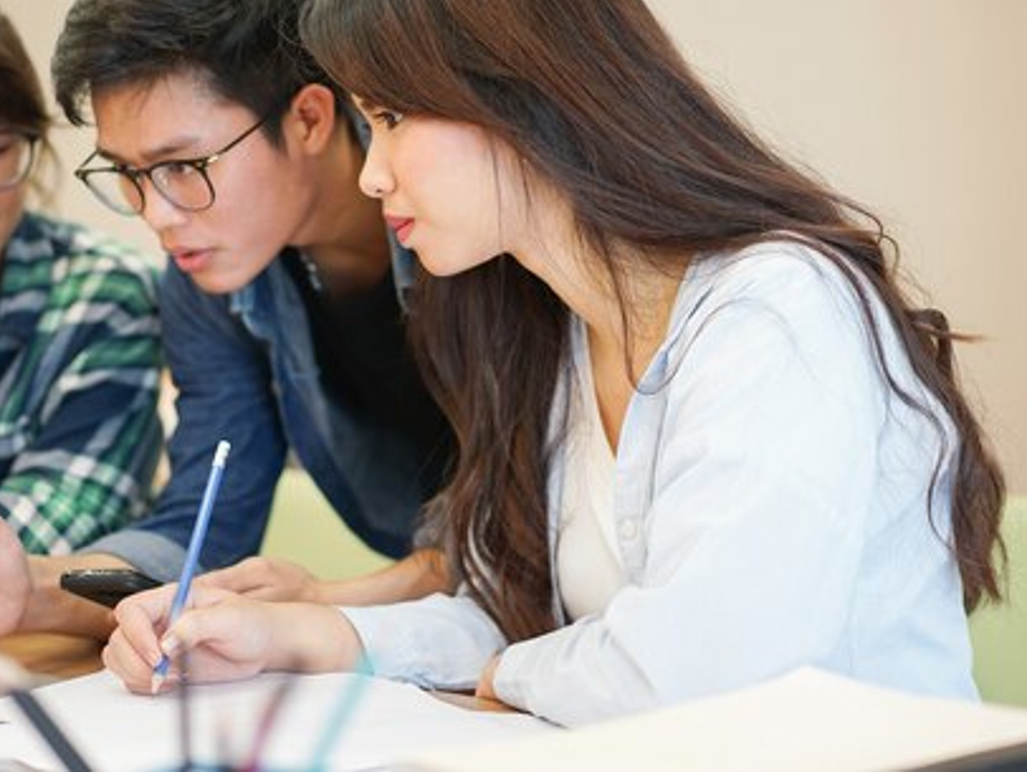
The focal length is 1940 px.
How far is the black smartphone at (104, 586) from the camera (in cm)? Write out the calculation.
Opposite edges: (59, 584), (161, 584)
True span across the view ≈ 8.1 cm
Span in the image = 161 - 59 = 102 px
Depth = focal length × true span / span in the image = 1940 × 8.1 / 102 = 154.1 cm
